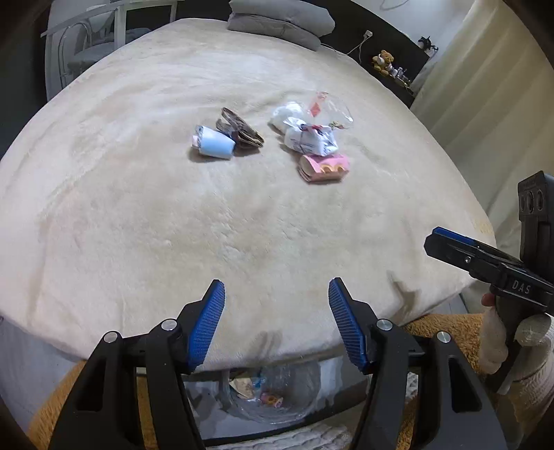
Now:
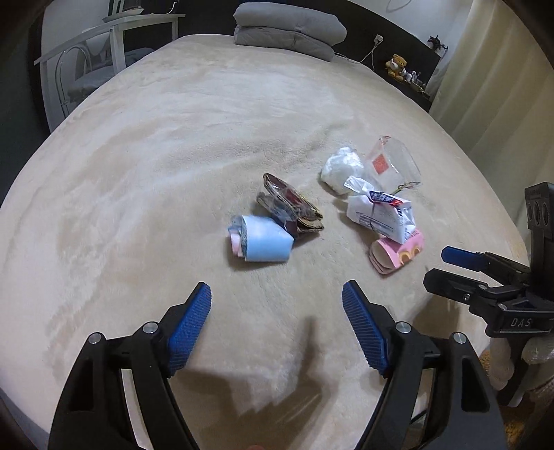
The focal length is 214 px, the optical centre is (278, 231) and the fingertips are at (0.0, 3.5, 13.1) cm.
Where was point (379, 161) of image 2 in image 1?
[314, 108]
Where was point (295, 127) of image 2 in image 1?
[258, 90]
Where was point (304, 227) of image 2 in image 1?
[244, 138]
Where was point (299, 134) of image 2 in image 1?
[259, 93]
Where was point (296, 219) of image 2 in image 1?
[238, 130]
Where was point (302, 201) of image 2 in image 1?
[245, 123]
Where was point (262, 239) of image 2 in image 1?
[212, 140]
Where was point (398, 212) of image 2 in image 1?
[318, 133]
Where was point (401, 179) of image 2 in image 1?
[330, 119]
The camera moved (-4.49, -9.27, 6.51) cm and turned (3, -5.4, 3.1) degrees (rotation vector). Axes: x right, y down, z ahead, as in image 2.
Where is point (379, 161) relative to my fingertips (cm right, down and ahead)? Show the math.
Match in image 1: (314, 108)
Lens distortion: too large to triangulate
Depth by eye: about 21.7 cm
Right of the camera: about 11.6 cm
Down from the camera: about -7.9 cm
Offset = (right, down, depth) - fingertips = (11.6, -7.9, 21.7) - (0.0, 3.5, 13.1) = (11.6, -11.4, 8.6) cm
Would closing now pinch that exact spot? no
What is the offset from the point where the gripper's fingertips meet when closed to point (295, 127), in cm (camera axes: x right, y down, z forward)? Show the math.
Match in image 1: (258, 90)
Lens distortion: too large to triangulate
Depth by eye: about 29.6 cm
Right of the camera: about 2.5 cm
Down from the camera: about -15.6 cm
Offset = (right, down, depth) - fingertips = (2.5, -15.6, 29.6) - (0.0, 3.5, 13.1) = (2.5, -19.1, 16.5) cm
Would closing now pinch that exact spot? no
